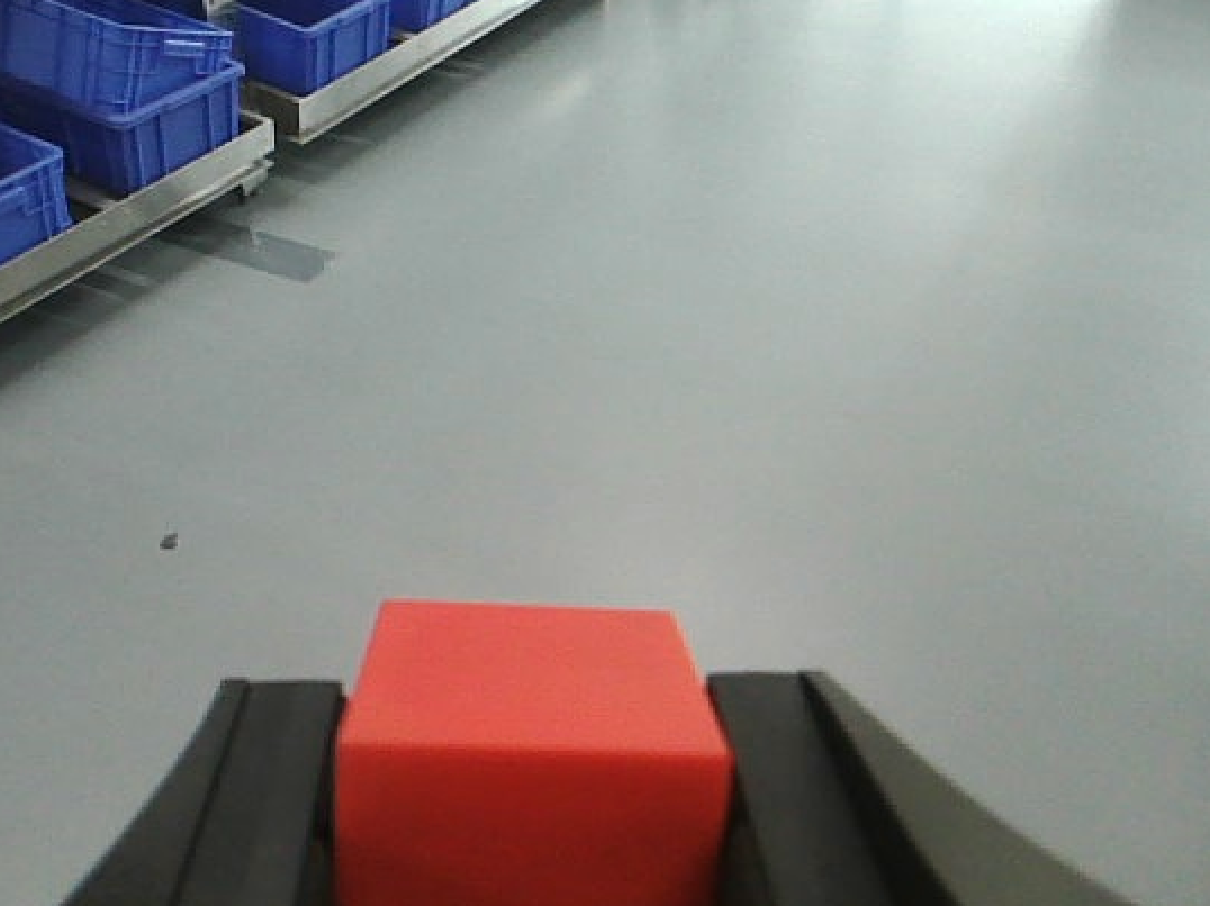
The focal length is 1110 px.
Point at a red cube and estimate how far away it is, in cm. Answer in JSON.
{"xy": [531, 765], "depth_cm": 9.6}
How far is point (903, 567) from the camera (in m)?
1.57
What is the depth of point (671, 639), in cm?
11.7
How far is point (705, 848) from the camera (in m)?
0.10
